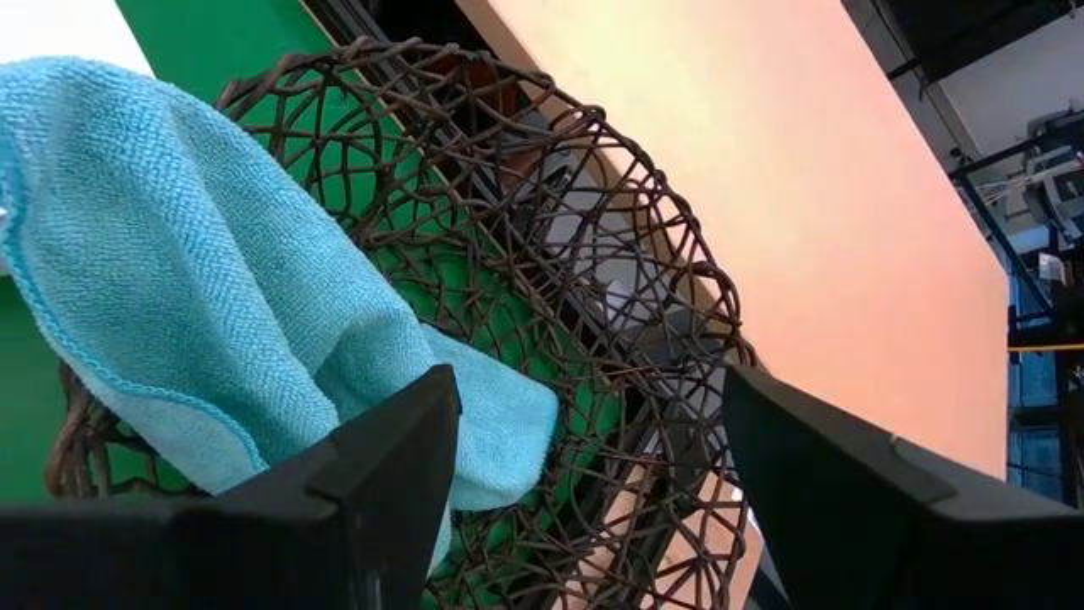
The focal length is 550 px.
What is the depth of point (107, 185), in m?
0.138
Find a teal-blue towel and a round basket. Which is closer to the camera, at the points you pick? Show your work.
Teal-blue towel: at (231, 327), depth ≈ 15.4 cm
Round basket: at (517, 219), depth ≈ 36.0 cm
Comparison: 15.4 < 36.0
Closer to the camera: teal-blue towel
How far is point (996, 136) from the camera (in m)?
3.840
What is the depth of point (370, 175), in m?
0.319
